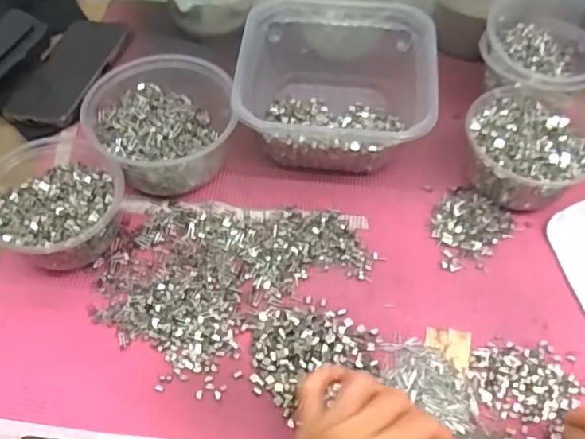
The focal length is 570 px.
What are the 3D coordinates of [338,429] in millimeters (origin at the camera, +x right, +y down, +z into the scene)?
(27, 123, 320)

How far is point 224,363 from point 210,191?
0.17 meters

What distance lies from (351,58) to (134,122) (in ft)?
0.83

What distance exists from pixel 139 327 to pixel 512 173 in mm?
331

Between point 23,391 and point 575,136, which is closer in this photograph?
point 23,391

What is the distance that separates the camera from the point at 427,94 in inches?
20.08

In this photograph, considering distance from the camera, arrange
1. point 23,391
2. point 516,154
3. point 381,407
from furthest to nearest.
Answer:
point 516,154, point 23,391, point 381,407

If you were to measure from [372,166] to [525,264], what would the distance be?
0.16 metres

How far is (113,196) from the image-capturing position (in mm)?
457

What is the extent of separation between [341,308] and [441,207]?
14.0 centimetres

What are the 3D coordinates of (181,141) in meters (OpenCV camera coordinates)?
(-0.104, -0.070, 0.536)

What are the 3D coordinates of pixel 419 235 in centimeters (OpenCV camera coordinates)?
(11.1, 1.6, 50.6)

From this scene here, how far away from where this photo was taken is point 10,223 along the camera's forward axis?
1.442 ft

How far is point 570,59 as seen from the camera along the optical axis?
1.929 ft

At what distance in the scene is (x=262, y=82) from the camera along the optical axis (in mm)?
554

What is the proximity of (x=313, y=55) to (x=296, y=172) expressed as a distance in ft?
0.53

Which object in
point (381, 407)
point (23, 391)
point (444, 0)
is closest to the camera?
point (381, 407)

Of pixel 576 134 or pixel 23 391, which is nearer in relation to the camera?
pixel 23 391

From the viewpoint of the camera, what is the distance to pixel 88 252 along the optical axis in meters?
0.47

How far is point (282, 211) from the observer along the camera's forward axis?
51.4cm

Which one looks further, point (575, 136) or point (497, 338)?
point (575, 136)

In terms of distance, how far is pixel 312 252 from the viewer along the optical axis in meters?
0.48

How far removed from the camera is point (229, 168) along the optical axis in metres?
0.54
